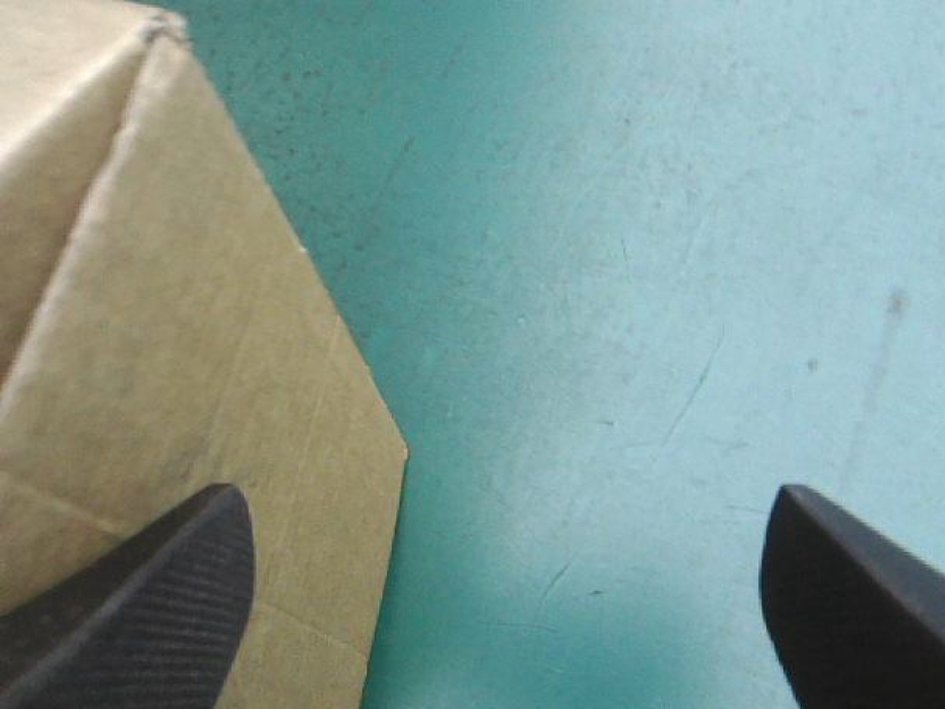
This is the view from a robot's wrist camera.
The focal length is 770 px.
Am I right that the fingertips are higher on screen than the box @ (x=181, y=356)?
no
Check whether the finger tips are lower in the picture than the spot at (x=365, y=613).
no
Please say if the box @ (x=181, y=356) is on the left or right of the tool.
left
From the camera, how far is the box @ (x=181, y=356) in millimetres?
113
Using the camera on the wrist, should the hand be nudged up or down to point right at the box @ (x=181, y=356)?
up
